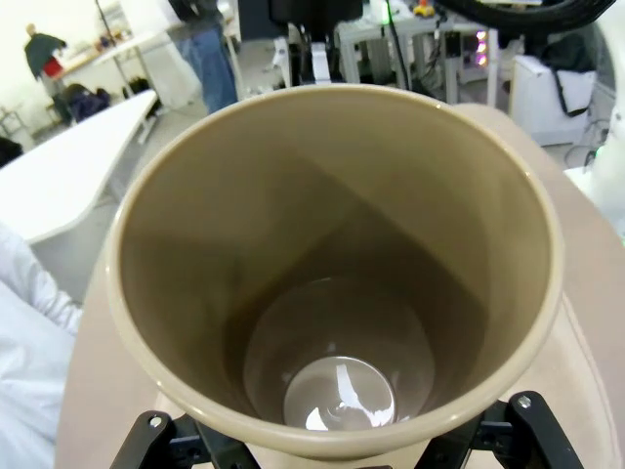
From this vantage point, how far off is pixel <90, 47>?
Answer: 2958 millimeters.
Please report the distance between the lens and pixel <46, 167>.
Answer: 721 millimeters.
Pixel <595, 286> is how far from the camera?
Answer: 253 millimeters.
depth from camera for pixel <92, 66>
Answer: 2724 millimeters.
I'd like to know which is nearer the camera: pixel <546, 168> or pixel <375, 14>.
Answer: Pixel <546, 168>.
What is the distance between the camera and pixel <427, 433>?
Answer: 62 millimeters.
how far pixel <546, 168> from pixel <92, 66>
Answer: 3948 millimeters.
